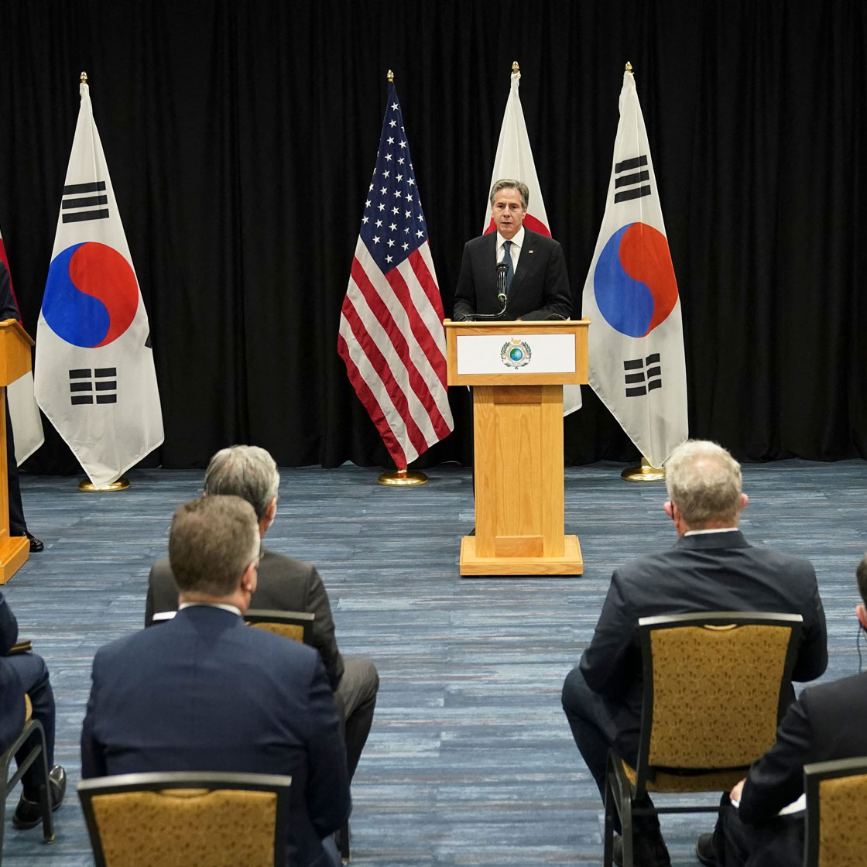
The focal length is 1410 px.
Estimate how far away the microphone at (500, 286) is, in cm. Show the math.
Opposite edges: (508, 264), (473, 321)
Actual size across the view ~ 31.4 cm
Size in the image = sqrt((508 - 473)**2 + (321 - 264)**2) = 67 px
Distance = focal length * actual size / size in the image = 1410 * 31.4 / 67 = 660.8 cm
